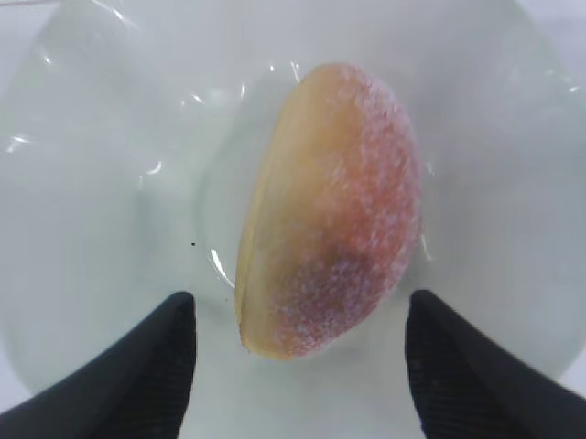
Along the tool's pointing axis, how far past the tip is the bread?
1.1 cm
For alignment with the bread, how should the TCP move across and up or down in its own frame?
0.7 cm right, then 1.9 cm up
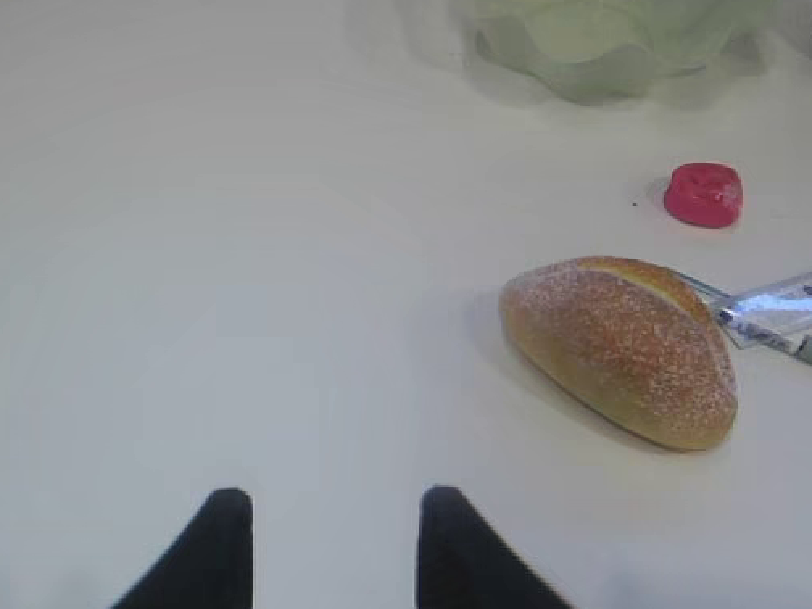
Along the tool's pointing axis, how far past the tip is the bread?
21.8 cm
